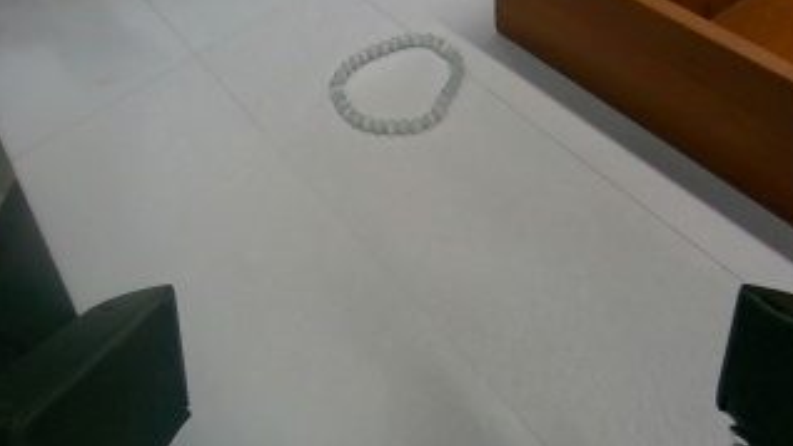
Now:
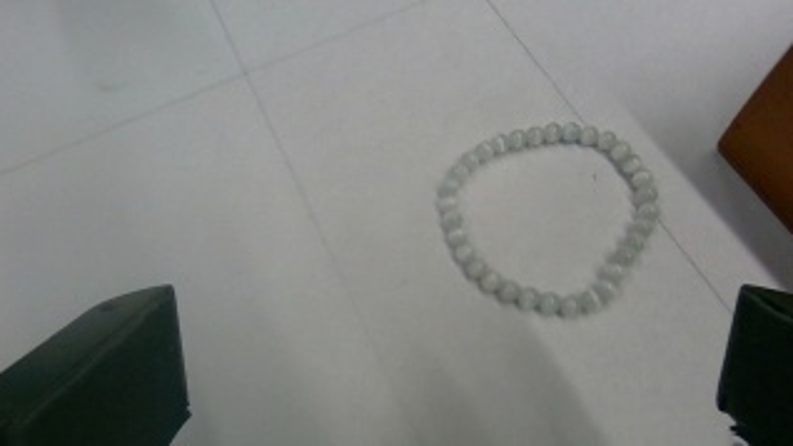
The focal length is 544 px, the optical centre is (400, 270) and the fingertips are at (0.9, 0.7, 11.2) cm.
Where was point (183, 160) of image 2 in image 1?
[164, 111]
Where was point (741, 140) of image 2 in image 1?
[505, 19]
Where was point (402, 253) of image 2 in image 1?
[312, 124]
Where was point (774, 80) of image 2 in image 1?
out of view
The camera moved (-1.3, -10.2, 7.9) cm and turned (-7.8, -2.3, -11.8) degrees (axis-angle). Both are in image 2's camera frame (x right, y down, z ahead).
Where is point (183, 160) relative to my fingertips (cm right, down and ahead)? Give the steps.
Same point in image 1: (164, 111)
Lens distortion: small
Corrected for the turn = (164, 111) rotated by (7.8, 2.3, 11.8) degrees = (223, -15)
Parallax in y = -15 - 160 = -175 px
Pixels from centre = -15 - 270 = -285 px
Depth = (focal length * move down - pixels from centre * move ahead) / parallax = (544 * (-10.2) - (-285) * 7.9) / (-175) = (-5548.8 - (-2251.5)) / (-175) = -3297.3 / (-175) = 18.8 cm
Right of the camera = (x - centre x) * depth / focal length = (183 - 400) * 18.8 / 544 = -7.5 cm
Down from the camera = (y - centre y) * depth / focal length = (160 - 270) * 18.8 / 544 = -3.8 cm
Offset = (right, down, depth) - fingertips = (-7.5, -3.8, 18.8) - (0.9, 0.7, 11.2) = (-8.4, -4.5, 7.6) cm
Would the fingertips close on that exact spot? no
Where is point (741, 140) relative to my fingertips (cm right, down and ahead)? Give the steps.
Same point in image 1: (505, 19)
Lens distortion: small
Corrected for the turn = (505, 19) rotated by (7.8, 2.3, 11.8) degrees = (598, -48)
Parallax in y = -48 - 140 = -188 px
Pixels from centre = -48 - 270 = -318 px
Depth = (focal length * move down - pixels from centre * move ahead) / parallax = (544 * (-10.2) - (-318) * 7.9) / (-188) = (-5548.8 - (-2512.2)) / (-188) = -3036.6 / (-188) = 16.2 cm
Right of the camera = (x - centre x) * depth / focal length = (741 - 400) * 16.2 / 544 = 10.2 cm
Down from the camera = (y - centre y) * depth / focal length = (140 - 270) * 16.2 / 544 = -3.9 cm
Offset = (right, down, depth) - fingertips = (10.2, -3.9, 16.2) - (0.9, 0.7, 11.2) = (9.3, -4.6, 5.0) cm
Would the fingertips close on that exact spot? no
